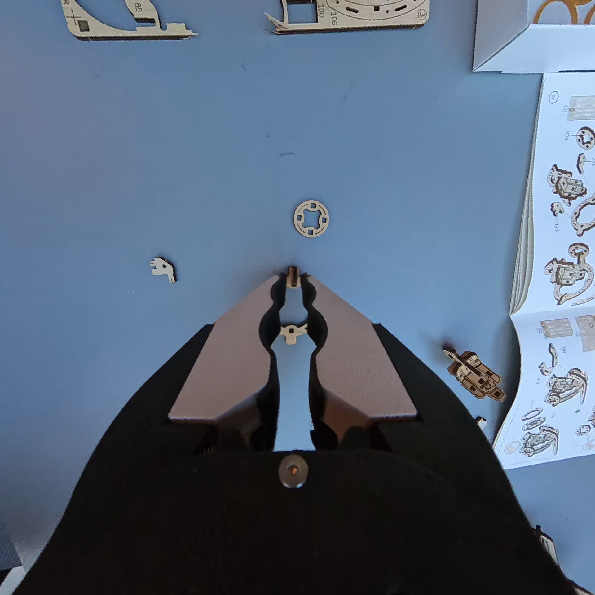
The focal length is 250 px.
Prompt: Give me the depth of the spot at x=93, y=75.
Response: 0.126 m

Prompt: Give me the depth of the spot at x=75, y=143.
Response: 0.132 m

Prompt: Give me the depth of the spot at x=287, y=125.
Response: 0.142 m

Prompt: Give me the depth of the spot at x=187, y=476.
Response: 0.049 m

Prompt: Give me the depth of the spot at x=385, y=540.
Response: 0.042 m

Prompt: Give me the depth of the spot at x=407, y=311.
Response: 0.179 m

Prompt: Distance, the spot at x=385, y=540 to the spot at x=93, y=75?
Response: 0.211 m

